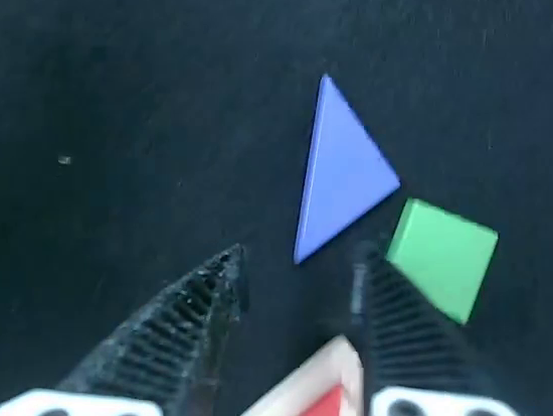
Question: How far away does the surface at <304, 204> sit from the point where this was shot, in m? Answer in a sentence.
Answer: The camera sees the surface at <304, 204> at a depth of 0.176 metres.

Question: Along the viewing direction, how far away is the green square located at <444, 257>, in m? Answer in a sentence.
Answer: In camera coordinates, the green square located at <444, 257> has a depth of 0.177 metres.

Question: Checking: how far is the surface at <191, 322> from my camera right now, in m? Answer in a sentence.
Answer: The distance from the camera to the surface at <191, 322> is 0.100 metres.

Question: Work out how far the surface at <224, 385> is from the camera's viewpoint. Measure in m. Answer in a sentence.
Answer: The surface at <224, 385> appears at a camera distance of 0.175 metres.

